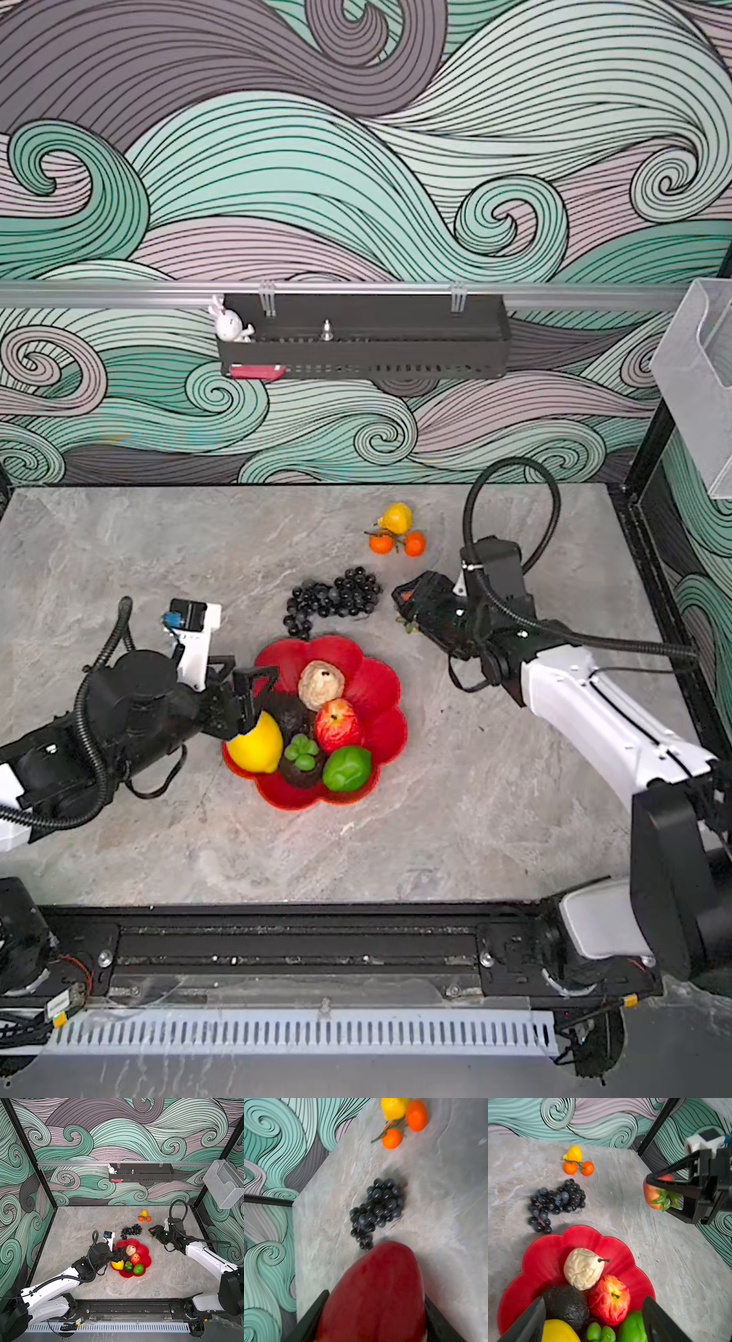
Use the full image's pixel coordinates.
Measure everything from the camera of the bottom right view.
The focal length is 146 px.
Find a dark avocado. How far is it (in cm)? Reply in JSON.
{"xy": [566, 1304], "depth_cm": 21.0}
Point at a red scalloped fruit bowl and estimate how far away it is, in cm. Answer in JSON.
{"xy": [546, 1258], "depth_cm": 25.7}
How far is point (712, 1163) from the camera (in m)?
0.188
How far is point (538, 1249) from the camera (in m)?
0.247
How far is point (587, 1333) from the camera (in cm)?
20.5
